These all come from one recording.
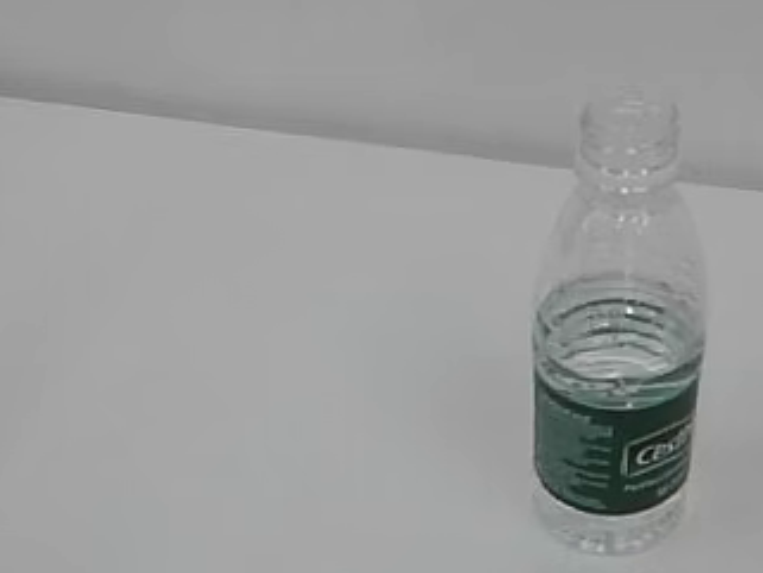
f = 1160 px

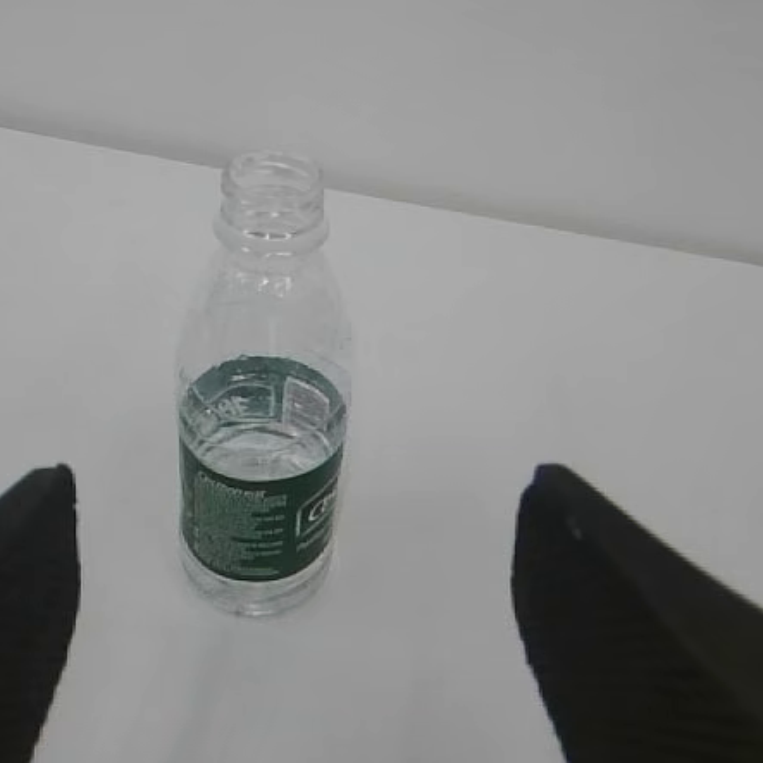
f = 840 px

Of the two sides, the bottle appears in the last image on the left.
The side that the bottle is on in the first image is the right.
